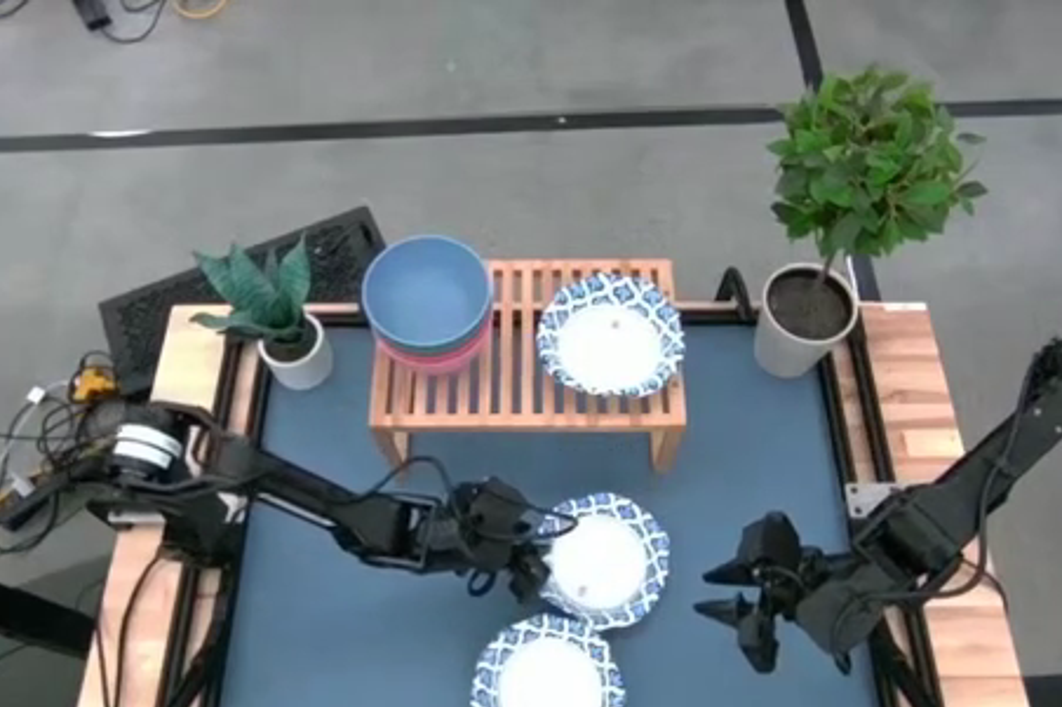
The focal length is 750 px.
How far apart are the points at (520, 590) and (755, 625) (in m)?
0.28
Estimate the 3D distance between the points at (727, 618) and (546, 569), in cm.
21.2
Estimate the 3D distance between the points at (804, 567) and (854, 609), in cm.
10.7
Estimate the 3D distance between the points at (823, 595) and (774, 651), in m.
0.11
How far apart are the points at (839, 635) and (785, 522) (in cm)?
18.8
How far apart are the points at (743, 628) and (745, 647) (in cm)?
1.8
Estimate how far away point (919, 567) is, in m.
0.68
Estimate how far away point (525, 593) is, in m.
0.88
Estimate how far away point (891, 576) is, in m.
0.68
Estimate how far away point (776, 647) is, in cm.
74.0
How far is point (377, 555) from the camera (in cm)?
79.9
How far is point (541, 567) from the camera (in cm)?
88.0
